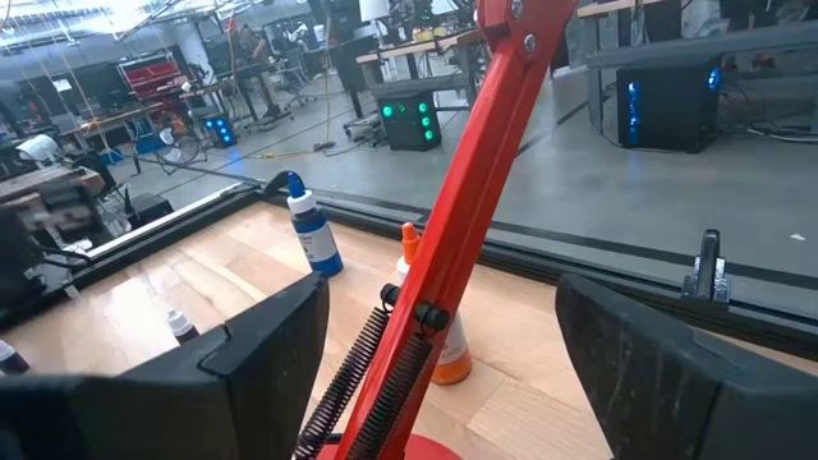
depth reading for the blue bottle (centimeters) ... 43.1
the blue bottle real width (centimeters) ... 3.3
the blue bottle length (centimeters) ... 11.9
